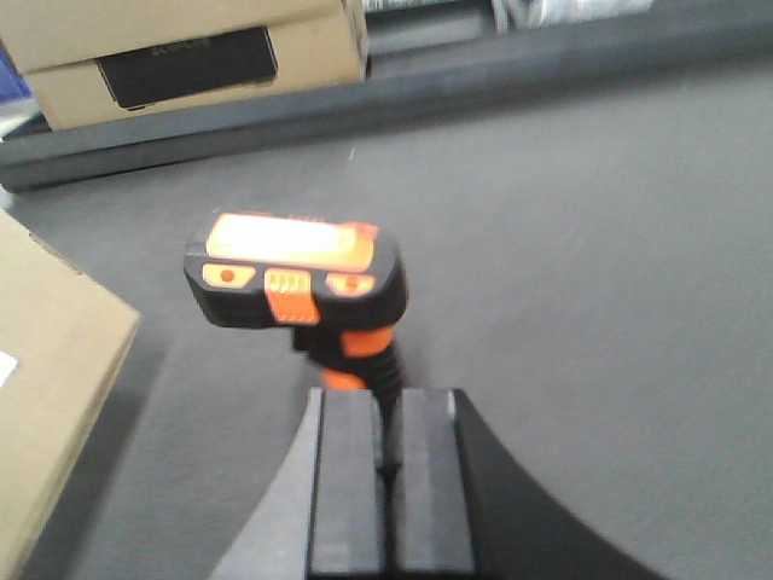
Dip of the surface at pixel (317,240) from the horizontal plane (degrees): 17
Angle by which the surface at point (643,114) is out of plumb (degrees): 90
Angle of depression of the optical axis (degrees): 37
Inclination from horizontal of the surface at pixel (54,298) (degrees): 58
